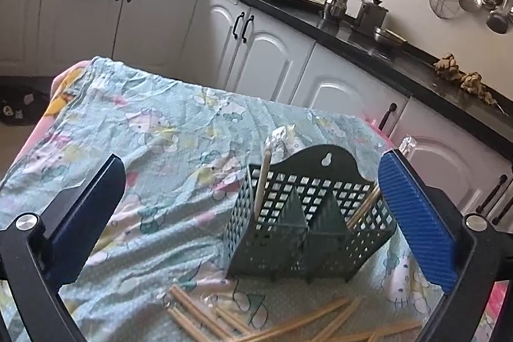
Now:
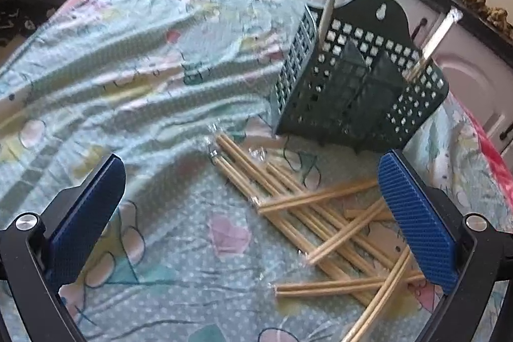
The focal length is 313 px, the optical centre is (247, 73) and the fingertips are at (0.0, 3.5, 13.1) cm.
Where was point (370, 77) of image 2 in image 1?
[311, 233]
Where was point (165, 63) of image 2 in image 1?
[123, 211]
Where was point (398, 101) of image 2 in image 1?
[343, 244]
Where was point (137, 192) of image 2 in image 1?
out of view
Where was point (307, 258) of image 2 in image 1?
out of view
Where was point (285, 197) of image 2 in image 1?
[232, 340]
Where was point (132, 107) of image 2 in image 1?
[94, 261]
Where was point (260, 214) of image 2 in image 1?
out of view
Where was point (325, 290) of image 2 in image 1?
out of view
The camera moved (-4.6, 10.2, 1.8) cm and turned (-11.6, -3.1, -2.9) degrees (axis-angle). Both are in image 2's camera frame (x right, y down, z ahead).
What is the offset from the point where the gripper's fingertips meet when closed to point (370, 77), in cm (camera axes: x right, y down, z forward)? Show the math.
In image 1: (311, 233)
Lens distortion: too large to triangulate
Depth ≈ 28.5 cm
Right of the camera ≈ 11.9 cm
Down from the camera ≈ 0.3 cm
From the fingertips = (right, down, depth) - fingertips = (11.9, 0.3, 28.5) - (0.0, 3.5, 13.1) = (11.9, -3.2, 15.4) cm
Between the fingers? no
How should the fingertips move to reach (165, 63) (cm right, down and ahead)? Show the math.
In image 1: (123, 211)
Lens distortion: too large to triangulate
Depth ≈ 35.4 cm
Right of the camera ≈ -9.5 cm
Down from the camera ≈ -1.2 cm
From the fingertips = (right, down, depth) - fingertips = (-9.5, -1.2, 35.4) - (0.0, 3.5, 13.1) = (-9.5, -4.7, 22.3) cm
Between the fingers? no
